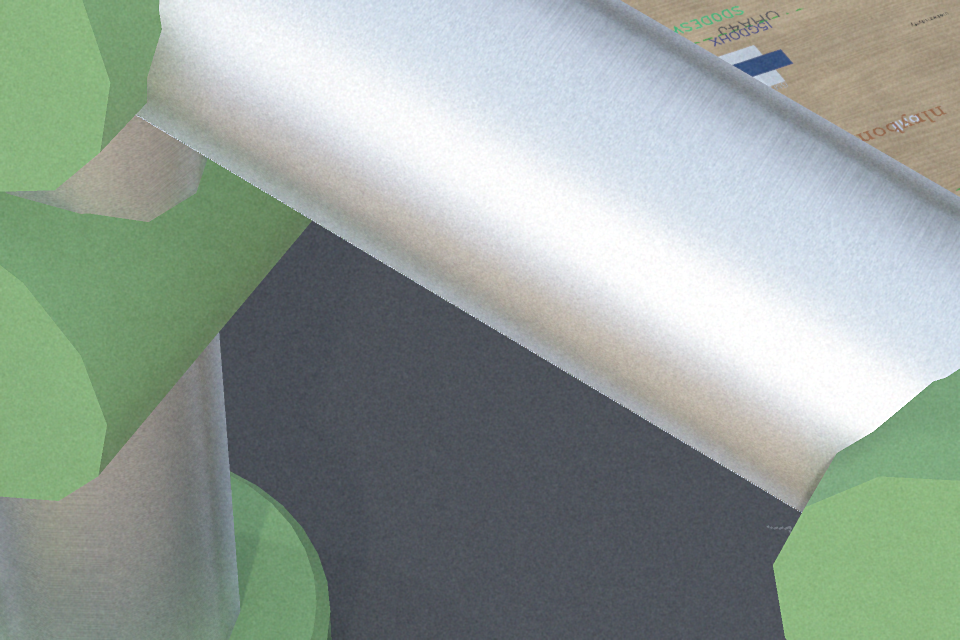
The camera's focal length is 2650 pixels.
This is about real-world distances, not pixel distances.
the spot at (x=783, y=376) → the spot at (x=543, y=138) length - 68 millimeters
estimated 3D distance, the spot at (x=959, y=518) to the spot at (x=65, y=278) - 219 millimeters
range the spot at (x=390, y=491) to the spot at (x=493, y=341) - 76 millimeters
the spot at (x=959, y=518) range from camera - 507 millimeters
the spot at (x=783, y=376) range from camera - 533 millimeters
viewer distance to the spot at (x=65, y=278) - 610 millimeters
camera range gap the spot at (x=493, y=341) over the spot at (x=543, y=138) - 378 millimeters
